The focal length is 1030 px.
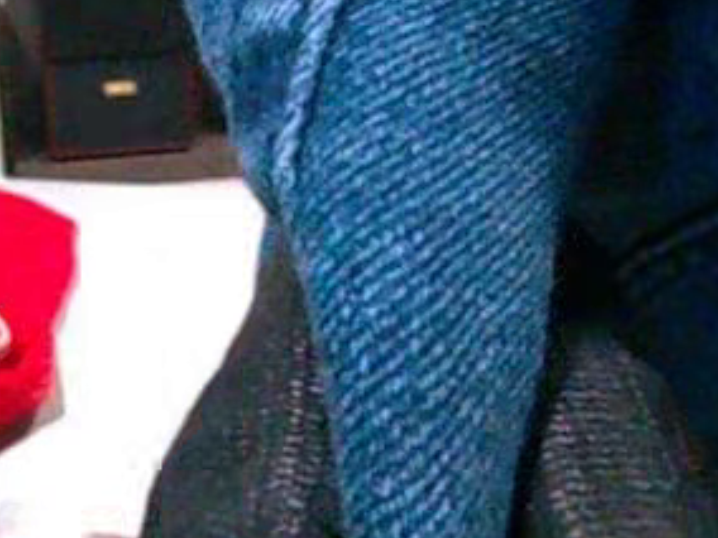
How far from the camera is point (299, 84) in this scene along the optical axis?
6.4 cm

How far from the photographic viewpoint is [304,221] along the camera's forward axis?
0.063m

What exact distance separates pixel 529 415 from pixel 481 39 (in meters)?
0.024

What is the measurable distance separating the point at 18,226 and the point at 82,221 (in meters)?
0.106

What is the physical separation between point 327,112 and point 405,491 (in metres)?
0.023

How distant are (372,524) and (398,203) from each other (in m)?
0.018

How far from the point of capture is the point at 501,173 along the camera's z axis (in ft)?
0.210

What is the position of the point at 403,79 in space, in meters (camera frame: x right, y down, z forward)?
(0.003, -0.012, 0.063)

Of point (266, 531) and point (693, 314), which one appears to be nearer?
point (266, 531)

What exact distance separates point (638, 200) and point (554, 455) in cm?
3.2

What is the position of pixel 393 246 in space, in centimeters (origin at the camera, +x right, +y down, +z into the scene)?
(0.2, -0.1, 6.1)

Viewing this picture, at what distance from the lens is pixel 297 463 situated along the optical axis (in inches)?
2.48

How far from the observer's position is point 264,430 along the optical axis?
0.065 metres

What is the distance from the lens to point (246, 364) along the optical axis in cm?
7.1

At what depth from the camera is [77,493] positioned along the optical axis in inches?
14.64

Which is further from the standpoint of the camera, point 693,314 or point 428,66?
point 693,314

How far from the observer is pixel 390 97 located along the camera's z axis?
6.2 cm

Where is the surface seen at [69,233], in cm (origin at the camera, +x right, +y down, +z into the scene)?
(-23.3, -2.9, 81.3)

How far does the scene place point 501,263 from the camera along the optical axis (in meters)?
0.063
